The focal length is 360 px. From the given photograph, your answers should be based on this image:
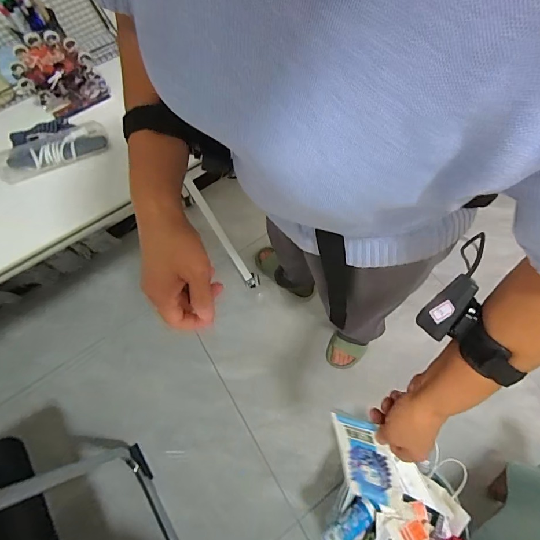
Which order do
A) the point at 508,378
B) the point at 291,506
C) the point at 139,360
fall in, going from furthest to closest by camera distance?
the point at 139,360, the point at 291,506, the point at 508,378

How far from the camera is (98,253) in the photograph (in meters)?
1.452

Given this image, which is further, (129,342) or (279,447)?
(129,342)

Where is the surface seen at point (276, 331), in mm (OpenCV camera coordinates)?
(35, 208, 1329)

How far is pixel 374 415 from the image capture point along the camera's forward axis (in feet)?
1.514

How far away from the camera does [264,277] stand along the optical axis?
1371 mm

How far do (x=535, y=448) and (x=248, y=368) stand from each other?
2.944 feet

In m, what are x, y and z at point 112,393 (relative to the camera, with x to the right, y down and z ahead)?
(-0.499, 0.387, 1.297)

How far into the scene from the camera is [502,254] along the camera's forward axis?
1.153m

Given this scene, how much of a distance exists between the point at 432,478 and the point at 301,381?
1.616ft

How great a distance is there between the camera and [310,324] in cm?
132.0

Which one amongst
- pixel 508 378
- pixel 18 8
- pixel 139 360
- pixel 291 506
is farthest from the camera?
pixel 139 360

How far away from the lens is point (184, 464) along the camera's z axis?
1.279 metres

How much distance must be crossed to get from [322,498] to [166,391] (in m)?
0.608

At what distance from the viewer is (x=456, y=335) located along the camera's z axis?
1.139 feet

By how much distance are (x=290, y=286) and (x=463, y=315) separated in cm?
80.5

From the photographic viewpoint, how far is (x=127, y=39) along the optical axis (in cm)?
33.7

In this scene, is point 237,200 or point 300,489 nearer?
point 300,489

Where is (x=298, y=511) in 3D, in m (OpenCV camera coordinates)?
(0.095, 0.666, 1.104)

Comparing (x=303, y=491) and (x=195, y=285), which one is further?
(x=303, y=491)

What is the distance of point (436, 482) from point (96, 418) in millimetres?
1002

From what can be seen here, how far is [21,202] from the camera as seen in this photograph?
69.4cm

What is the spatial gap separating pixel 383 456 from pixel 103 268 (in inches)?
50.75
